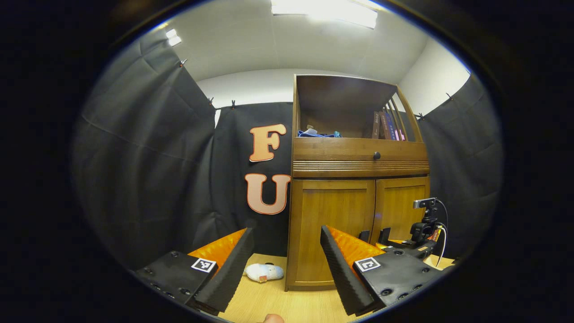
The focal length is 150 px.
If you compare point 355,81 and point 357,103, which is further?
point 357,103

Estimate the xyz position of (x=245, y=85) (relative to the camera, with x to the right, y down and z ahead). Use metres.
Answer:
(-0.551, -1.187, 1.595)

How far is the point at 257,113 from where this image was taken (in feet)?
3.632

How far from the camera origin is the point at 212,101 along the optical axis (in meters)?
1.067

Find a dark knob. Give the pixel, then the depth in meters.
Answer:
[376,155], 0.411 meters

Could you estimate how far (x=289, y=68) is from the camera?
1.688m

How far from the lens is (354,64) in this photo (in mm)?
1434

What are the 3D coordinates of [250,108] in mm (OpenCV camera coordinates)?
(-307, -530, 1120)

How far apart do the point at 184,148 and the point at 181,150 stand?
33 millimetres

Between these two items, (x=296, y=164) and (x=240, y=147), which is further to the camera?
(x=240, y=147)

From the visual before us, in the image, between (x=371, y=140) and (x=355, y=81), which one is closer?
(x=371, y=140)

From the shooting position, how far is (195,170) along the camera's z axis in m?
0.819

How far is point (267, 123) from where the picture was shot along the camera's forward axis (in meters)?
1.081

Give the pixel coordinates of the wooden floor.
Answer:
(278, 300)

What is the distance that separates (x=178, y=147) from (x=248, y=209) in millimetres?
683

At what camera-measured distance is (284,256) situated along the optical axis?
0.934 m

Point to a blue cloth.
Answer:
(316,133)

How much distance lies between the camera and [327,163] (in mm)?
447

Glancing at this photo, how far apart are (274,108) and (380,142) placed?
0.916 metres

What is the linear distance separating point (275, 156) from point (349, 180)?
2.193 feet
